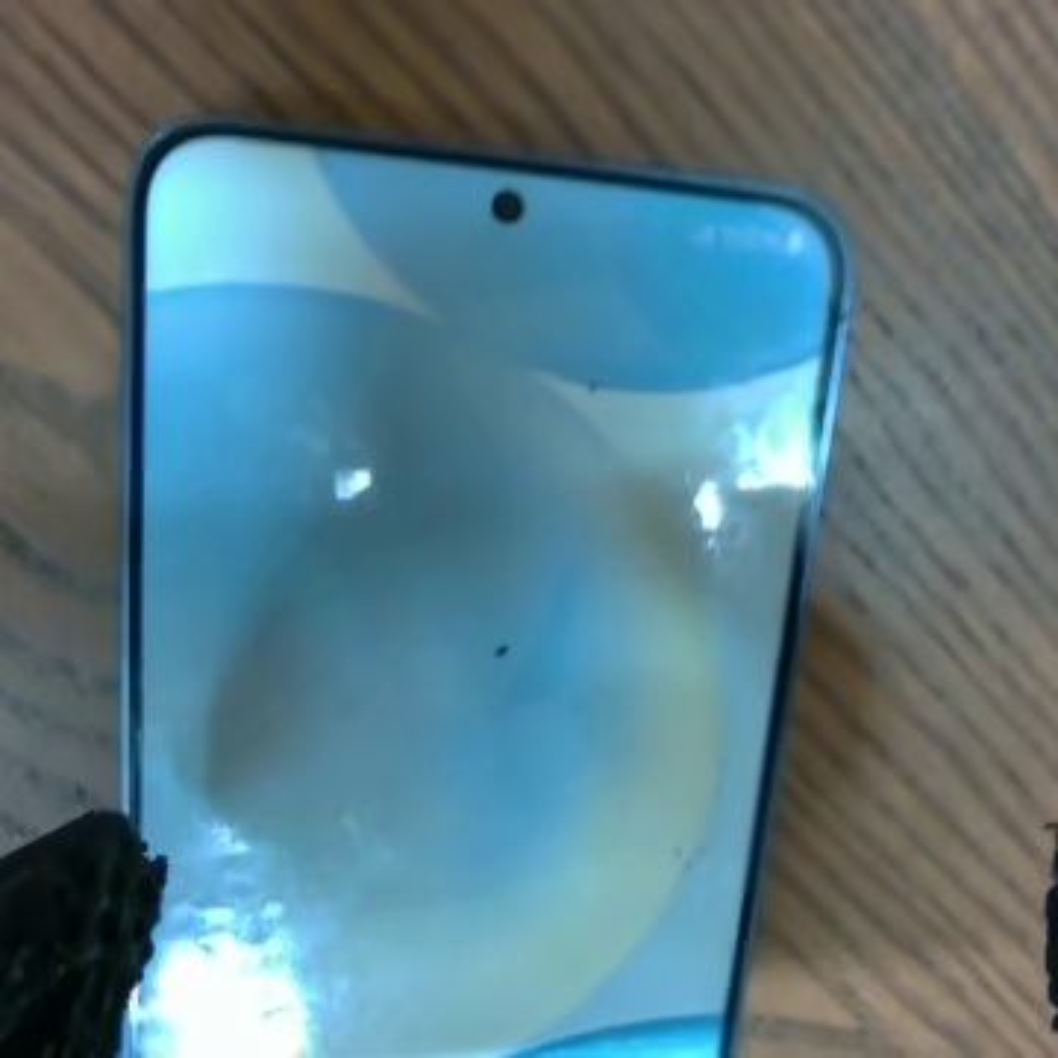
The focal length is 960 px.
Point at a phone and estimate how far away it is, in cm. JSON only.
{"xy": [483, 354], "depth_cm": 10.1}
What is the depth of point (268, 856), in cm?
11.0
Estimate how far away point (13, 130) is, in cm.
10.1
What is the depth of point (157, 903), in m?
0.100
